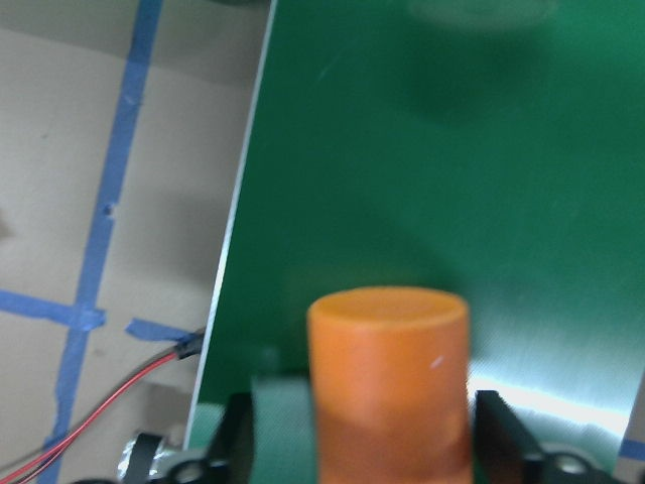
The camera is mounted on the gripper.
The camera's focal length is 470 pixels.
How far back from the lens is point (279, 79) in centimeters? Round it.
14
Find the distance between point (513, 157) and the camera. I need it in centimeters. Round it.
15
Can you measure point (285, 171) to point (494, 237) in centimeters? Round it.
7
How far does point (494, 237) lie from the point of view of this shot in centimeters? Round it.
15
